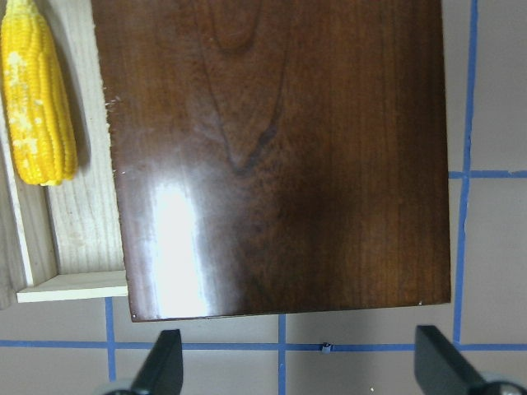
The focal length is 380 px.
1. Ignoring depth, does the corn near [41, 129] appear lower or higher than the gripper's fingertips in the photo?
The corn near [41, 129] is higher in the photo.
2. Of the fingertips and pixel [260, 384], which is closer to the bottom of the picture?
Pixel [260, 384] is closer to the bottom edge than the fingertips.
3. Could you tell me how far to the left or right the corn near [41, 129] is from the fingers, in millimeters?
With respect to the gripper tips, the lateral displacement of the corn near [41, 129] is 213 millimeters to the left.
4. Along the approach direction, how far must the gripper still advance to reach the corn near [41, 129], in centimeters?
In the pointing direction, the distance still to close between the jaws and the corn near [41, 129] is 18.9 centimeters.
